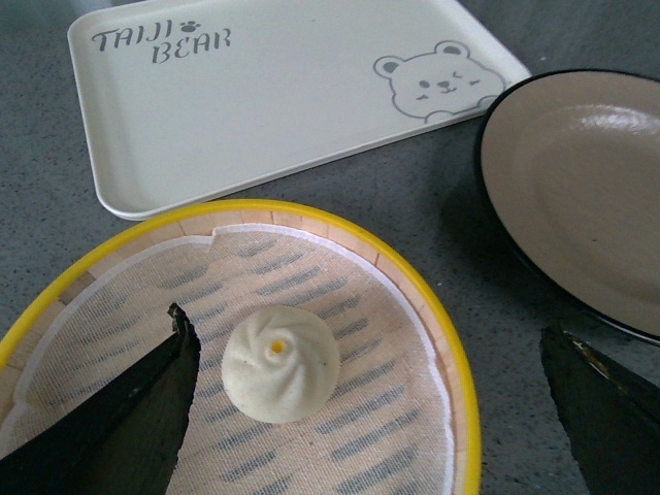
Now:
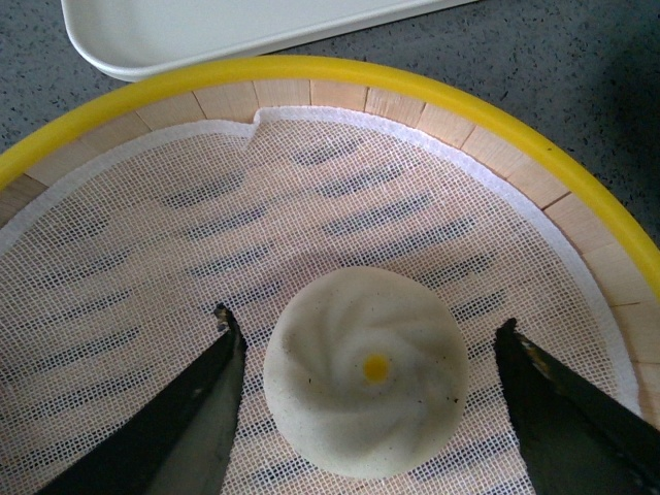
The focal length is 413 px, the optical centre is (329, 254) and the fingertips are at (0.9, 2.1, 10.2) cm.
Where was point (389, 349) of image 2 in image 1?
[284, 337]
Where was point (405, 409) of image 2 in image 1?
[295, 367]
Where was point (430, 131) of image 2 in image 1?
[309, 230]
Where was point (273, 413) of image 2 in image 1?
[228, 392]
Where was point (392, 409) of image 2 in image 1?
[288, 368]
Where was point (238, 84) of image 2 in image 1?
[202, 216]
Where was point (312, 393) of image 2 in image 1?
[246, 367]
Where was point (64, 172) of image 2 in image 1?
[106, 270]
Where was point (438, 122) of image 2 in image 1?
[311, 225]
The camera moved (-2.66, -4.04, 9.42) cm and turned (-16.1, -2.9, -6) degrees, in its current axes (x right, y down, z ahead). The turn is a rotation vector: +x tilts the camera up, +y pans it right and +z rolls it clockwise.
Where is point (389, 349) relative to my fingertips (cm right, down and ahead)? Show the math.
In image 1: (284, 337)
Lens distortion: small
Corrected for the turn = (284, 337) rotated by (16.1, 2.9, 6) degrees = (303, 216)
Disparity in y = 216 − 349 = -133 px
Pixels from centre = 216 − 254 = -38 px
Depth = (focal length × move down − pixels from centre × move ahead) / disparity = (413 × (-4.04) − (-38) × 9.42) / (-133) = (-1668.52 − (-357.96)) / (-133) = -1310.56 / (-133) = 9.9 cm
Right of the camera = (x − centre x) × depth / focal length = (389 − 329) × 9.9 / 413 = 1.4 cm
Down from the camera = (y − centre y) × depth / focal length = (349 − 254) × 9.9 / 413 = 2.3 cm
From the fingertips = (right, down, depth) − fingertips = (1.4, 2.3, 9.9) − (0.9, 2.1, 10.2) = (0.5, 0.2, -0.3) cm
Is that point where the fingertips would close? yes
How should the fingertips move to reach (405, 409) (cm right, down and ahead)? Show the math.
In image 1: (295, 367)
Lens distortion: small
Corrected for the turn = (295, 367) rotated by (16.1, 2.9, 6) degrees = (312, 245)
Disparity in y = 245 − 409 = -164 px
Pixels from centre = 245 − 254 = -9 px
Depth = (focal length × move down − pixels from centre × move ahead) / disparity = (413 × (-4.04) − (-9) × 9.42) / (-164) = (-1668.52 − (-84.78)) / (-164) = -1583.74 / (-164) = 9.7 cm
Right of the camera = (x − centre x) × depth / focal length = (405 − 329) × 9.7 / 413 = 1.8 cm
Down from the camera = (y − centre y) × depth / focal length = (409 − 254) × 9.7 / 413 = 3.6 cm
From the fingertips = (right, down, depth) − fingertips = (1.8, 3.6, 9.7) − (0.9, 2.1, 10.2) = (0.9, 1.5, -0.5) cm
Is that point where the fingertips would close? maybe
